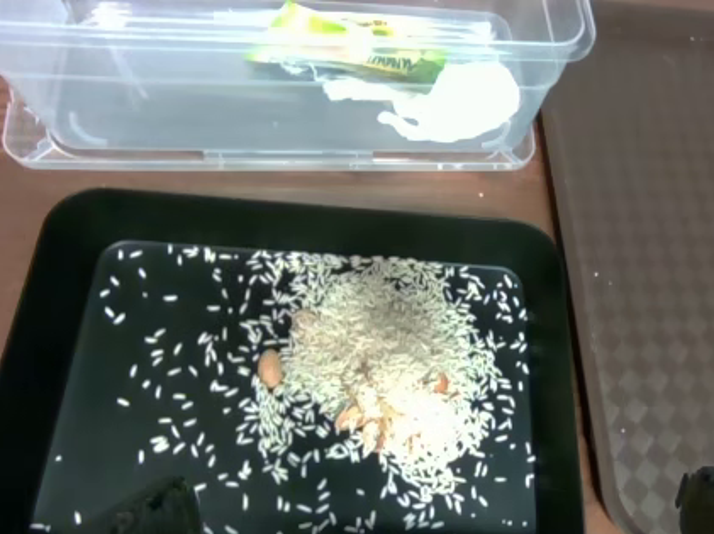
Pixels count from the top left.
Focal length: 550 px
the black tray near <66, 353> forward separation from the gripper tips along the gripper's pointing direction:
17.2 centimeters
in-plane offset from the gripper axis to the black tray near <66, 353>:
left 19.1 centimeters, down 7.5 centimeters
